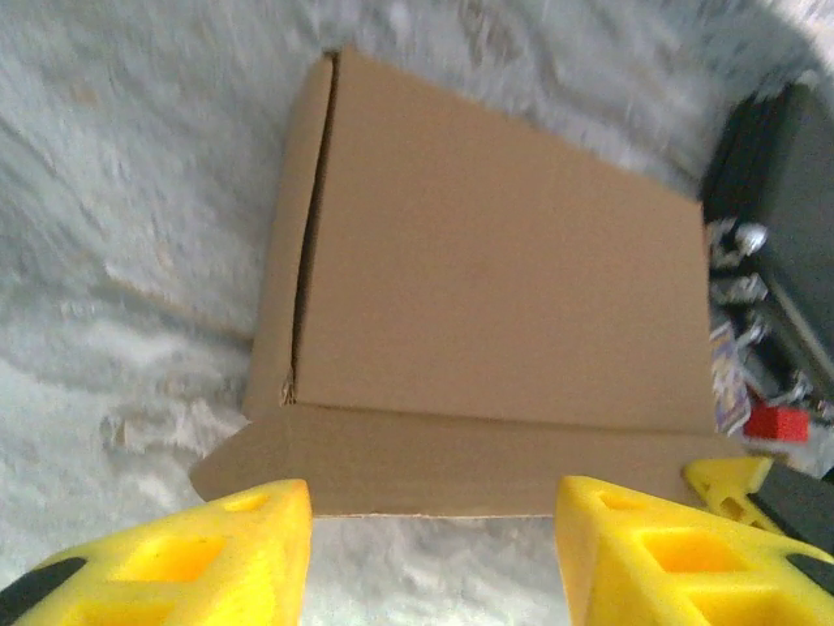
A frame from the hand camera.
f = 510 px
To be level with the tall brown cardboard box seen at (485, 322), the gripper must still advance 6 inches.
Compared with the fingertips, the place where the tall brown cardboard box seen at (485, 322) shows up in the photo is higher.
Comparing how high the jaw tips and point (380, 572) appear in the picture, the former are higher.
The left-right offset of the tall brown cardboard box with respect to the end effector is 1 inch right.
